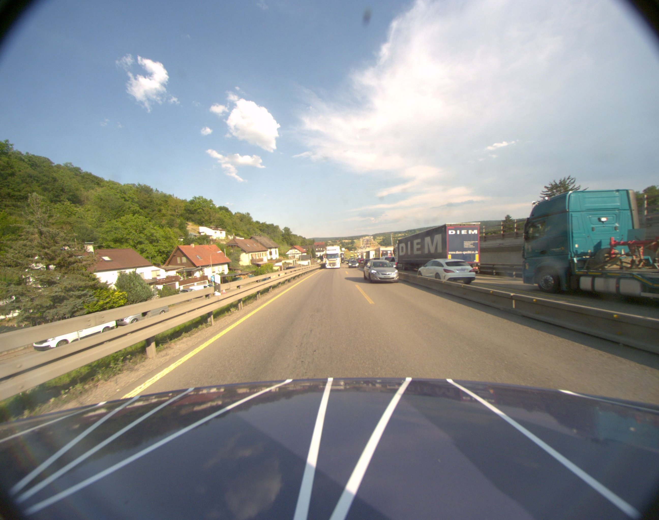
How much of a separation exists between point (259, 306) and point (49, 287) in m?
26.9

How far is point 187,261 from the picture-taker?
48103 millimetres

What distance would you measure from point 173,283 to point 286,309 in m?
40.8

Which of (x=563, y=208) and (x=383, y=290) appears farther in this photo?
(x=383, y=290)

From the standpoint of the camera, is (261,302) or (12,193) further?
(12,193)

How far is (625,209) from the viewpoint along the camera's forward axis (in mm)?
8176

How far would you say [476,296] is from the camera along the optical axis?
7.60 meters

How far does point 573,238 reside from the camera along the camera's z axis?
26.7 feet

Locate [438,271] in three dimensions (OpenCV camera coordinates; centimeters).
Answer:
(594, 49, 1280)

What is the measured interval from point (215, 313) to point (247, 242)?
221 ft

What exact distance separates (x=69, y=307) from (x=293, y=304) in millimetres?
25462

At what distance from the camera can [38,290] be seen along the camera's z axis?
20356 mm

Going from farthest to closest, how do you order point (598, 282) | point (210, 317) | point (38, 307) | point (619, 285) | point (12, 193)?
1. point (12, 193)
2. point (38, 307)
3. point (598, 282)
4. point (619, 285)
5. point (210, 317)

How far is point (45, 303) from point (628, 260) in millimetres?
36659

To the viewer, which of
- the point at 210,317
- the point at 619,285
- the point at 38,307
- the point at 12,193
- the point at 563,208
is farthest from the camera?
the point at 12,193

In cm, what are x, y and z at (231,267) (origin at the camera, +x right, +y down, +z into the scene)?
(-2490, 116, 5828)

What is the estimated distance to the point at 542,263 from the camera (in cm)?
926

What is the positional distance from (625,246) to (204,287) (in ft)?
153

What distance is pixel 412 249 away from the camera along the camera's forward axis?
25329mm

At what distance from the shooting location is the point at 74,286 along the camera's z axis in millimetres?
21195

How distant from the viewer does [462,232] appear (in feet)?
56.8

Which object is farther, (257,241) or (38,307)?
(257,241)

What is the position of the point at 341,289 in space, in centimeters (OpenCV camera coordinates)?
(57, 146, 1253)
